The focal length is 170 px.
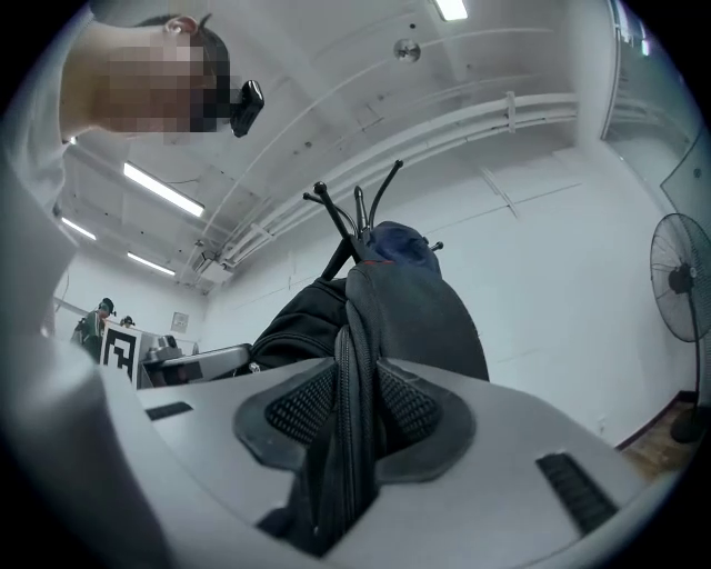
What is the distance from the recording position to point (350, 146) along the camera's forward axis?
183.4cm

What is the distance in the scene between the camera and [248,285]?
2704mm

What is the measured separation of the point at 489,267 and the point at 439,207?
0.693 meters

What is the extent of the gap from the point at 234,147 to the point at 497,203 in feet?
9.837

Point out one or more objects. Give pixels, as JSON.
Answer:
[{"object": "backpack", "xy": [411, 299]}]

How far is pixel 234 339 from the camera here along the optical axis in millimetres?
2425

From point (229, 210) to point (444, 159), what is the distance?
325.9 centimetres

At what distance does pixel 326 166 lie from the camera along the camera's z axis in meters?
2.099

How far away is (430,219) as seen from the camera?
1369 millimetres

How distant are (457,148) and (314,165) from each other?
1.845 m

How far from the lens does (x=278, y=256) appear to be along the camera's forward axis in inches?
96.14

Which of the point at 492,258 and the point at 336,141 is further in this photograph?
the point at 336,141

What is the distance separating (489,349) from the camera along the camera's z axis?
863mm

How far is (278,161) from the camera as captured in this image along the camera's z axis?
193.8 centimetres

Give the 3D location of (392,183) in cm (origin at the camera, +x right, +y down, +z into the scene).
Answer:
(41.6, -111.1, 173.5)

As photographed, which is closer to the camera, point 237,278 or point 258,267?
point 258,267

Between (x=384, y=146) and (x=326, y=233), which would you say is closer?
(x=384, y=146)

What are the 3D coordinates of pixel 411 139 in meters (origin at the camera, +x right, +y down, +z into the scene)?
(0.446, -1.144, 1.079)
